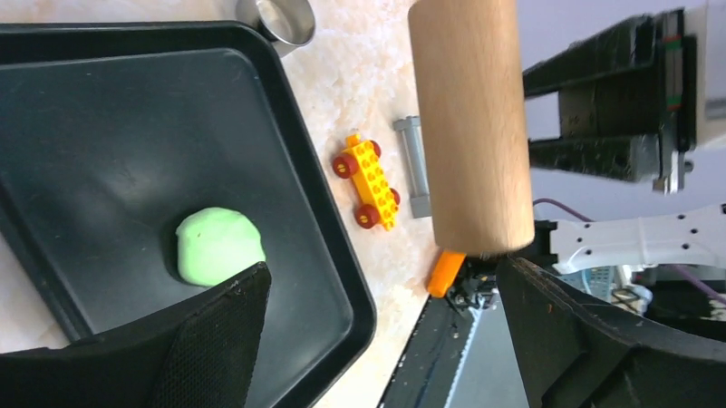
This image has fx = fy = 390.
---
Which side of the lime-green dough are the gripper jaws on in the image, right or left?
Right.
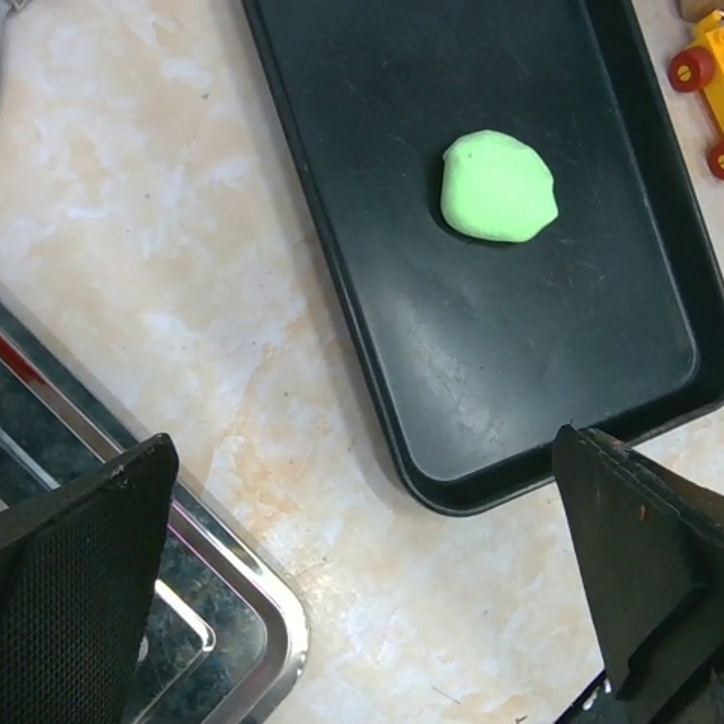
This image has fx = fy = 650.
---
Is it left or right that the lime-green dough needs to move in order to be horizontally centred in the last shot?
Left.
